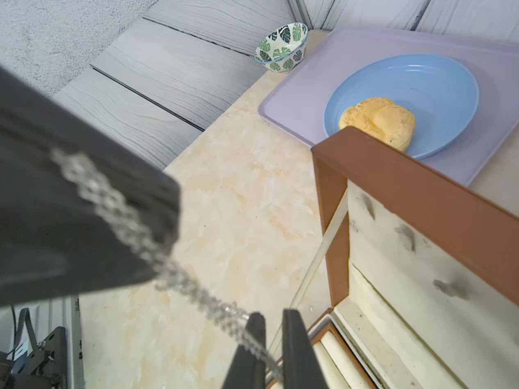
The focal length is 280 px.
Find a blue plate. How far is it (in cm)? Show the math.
Location: (436, 80)
Edges: (341, 83), (473, 118)
Apparent size = sqrt((473 - 341)**2 + (118 - 83)**2) = 137 px
Actual size ~ 18.7 cm
Depth = focal length * actual size / apparent size = 280 * 18.7 / 137 = 38.2 cm
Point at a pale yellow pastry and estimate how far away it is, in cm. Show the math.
Location: (379, 119)
Edges: (348, 108), (413, 132)
Apparent size = sqrt((413 - 348)**2 + (132 - 108)**2) = 69 px
Actual size ~ 8.9 cm
Depth = focal length * actual size / apparent size = 280 * 8.9 / 69 = 36.1 cm
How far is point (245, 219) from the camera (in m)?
0.415
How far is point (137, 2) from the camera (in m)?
0.502
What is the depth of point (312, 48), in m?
0.589
